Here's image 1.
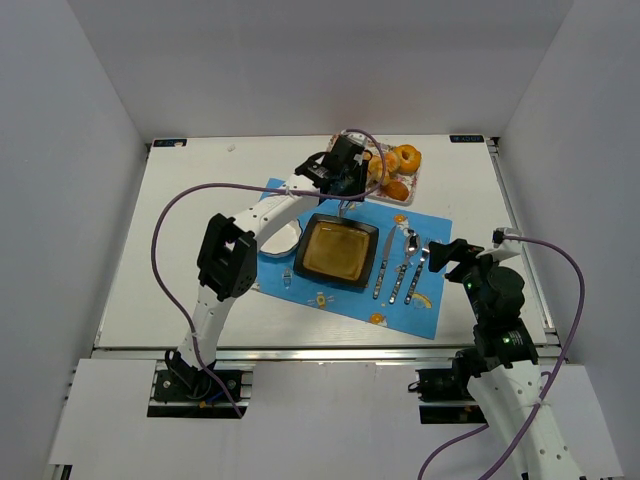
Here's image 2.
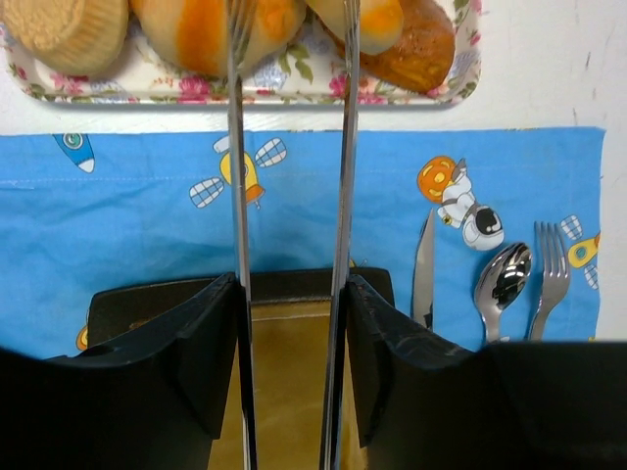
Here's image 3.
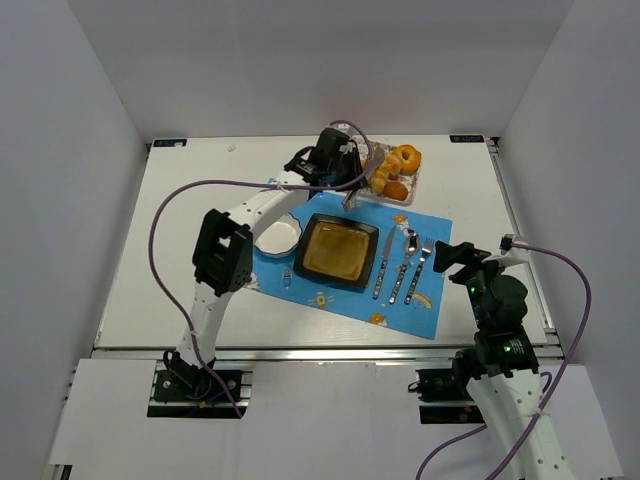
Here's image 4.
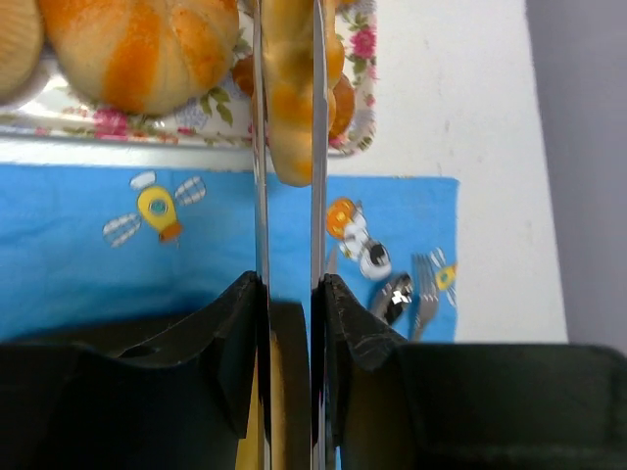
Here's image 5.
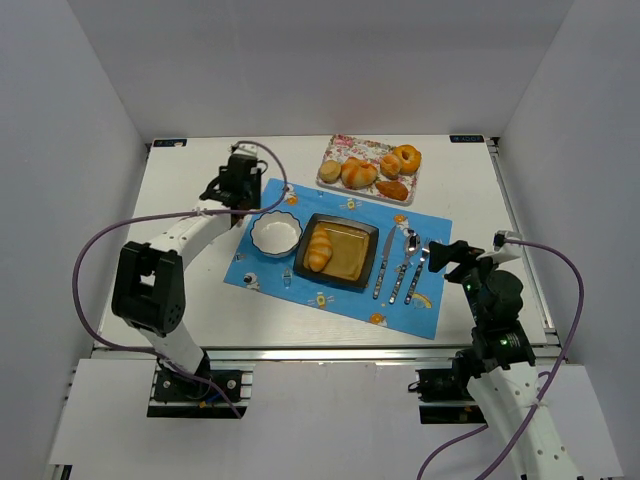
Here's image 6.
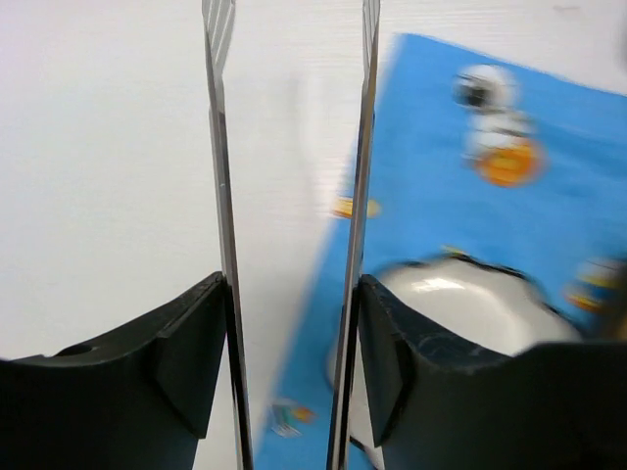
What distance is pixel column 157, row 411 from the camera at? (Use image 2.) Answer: Close to 7.0 cm.
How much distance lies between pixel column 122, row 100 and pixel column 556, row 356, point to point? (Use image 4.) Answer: I'd say 23.1 cm.
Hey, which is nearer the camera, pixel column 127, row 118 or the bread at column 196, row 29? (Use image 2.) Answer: The bread at column 196, row 29, by the look of it.
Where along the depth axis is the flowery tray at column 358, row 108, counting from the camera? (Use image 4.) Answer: About 32.2 cm from the camera.
